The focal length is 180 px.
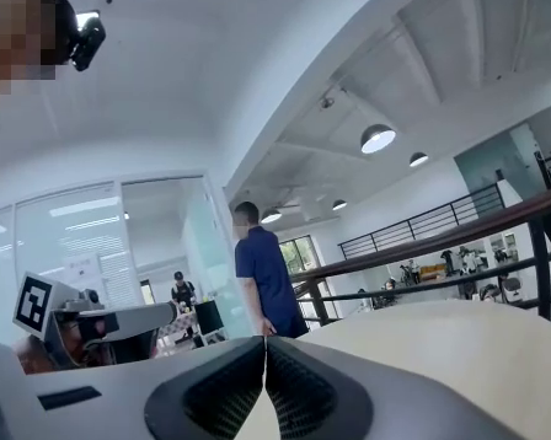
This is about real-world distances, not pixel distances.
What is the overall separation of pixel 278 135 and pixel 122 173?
1554 millimetres

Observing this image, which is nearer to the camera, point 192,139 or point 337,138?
point 192,139

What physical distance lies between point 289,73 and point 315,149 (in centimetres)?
330.8

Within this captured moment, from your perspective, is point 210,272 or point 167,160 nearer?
point 167,160

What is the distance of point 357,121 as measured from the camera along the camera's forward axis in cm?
402.4

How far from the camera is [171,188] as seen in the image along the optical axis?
1.953 m

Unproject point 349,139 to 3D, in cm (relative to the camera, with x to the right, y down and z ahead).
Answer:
(198.2, -218.0, 468.3)

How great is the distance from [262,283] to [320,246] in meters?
6.018

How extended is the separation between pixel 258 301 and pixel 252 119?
4.811 feet

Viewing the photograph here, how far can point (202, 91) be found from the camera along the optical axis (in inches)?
85.42

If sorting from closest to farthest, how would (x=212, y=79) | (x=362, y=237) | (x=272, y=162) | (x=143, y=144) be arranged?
(x=143, y=144) < (x=212, y=79) < (x=272, y=162) < (x=362, y=237)

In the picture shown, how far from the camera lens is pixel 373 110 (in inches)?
148.45

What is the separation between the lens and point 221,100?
1.929 metres

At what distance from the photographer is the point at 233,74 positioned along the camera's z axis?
167.4 cm

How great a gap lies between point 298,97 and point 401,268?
768.6cm

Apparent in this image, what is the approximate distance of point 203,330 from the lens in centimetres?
235.3

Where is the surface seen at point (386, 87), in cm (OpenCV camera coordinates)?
(233.9, -284.0, 323.9)

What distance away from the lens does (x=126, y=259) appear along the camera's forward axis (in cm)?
128.4

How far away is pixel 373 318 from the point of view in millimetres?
692

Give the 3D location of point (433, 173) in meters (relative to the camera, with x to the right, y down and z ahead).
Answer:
(4.875, -1.538, 4.785)

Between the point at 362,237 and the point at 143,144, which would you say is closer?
the point at 143,144

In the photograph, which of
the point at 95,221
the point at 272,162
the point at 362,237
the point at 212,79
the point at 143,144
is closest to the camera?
the point at 95,221

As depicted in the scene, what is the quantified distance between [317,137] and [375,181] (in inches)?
124.54
